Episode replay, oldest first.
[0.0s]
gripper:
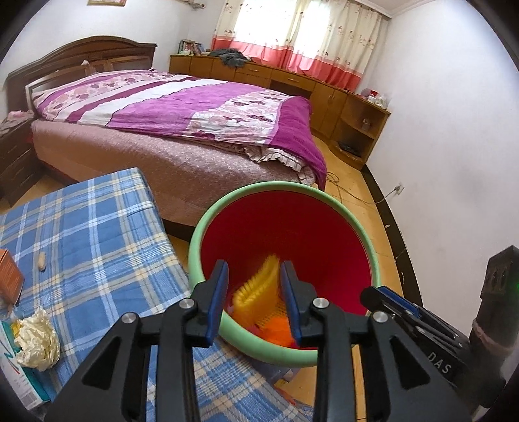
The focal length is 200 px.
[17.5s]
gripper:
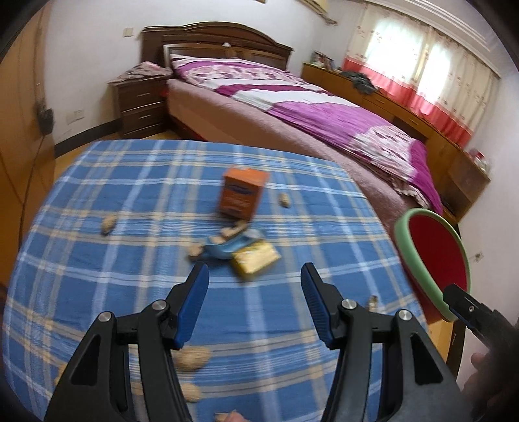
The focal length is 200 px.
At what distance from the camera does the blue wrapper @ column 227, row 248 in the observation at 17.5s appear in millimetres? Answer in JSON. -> {"result_mm": 199}
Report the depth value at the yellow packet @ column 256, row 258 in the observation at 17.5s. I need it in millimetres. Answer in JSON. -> {"result_mm": 192}
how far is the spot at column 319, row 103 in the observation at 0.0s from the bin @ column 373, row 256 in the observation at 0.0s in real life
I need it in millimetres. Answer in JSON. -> {"result_mm": 2665}
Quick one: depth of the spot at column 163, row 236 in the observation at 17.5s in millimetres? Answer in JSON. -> {"result_mm": 202}
